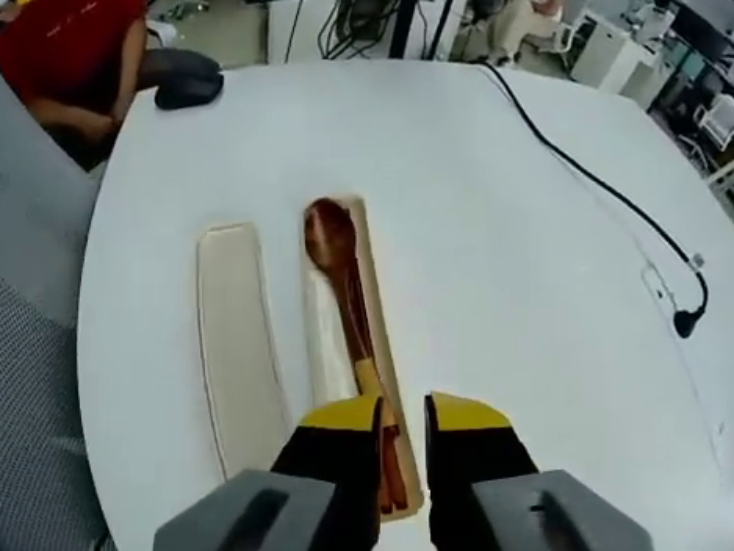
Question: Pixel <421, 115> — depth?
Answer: about 14.8 inches

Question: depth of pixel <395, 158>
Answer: about 12.9 inches

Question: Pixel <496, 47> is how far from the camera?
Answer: about 64.7 inches

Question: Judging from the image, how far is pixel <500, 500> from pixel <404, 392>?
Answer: about 6.6 inches

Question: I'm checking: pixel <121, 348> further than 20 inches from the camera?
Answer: no

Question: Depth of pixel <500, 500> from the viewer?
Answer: about 2.1 inches

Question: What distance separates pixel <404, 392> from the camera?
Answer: about 8.6 inches

